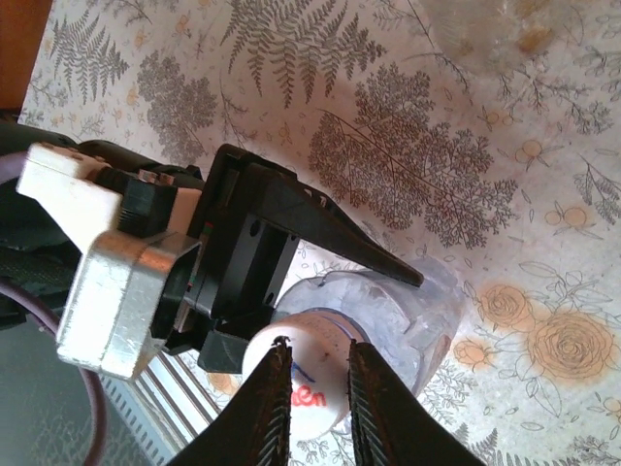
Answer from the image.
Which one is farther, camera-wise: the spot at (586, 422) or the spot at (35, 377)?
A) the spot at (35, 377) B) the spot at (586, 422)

A

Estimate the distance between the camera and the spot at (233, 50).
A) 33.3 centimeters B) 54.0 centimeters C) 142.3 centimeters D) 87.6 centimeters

A

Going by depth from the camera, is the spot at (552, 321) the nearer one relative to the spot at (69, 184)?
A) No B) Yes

A

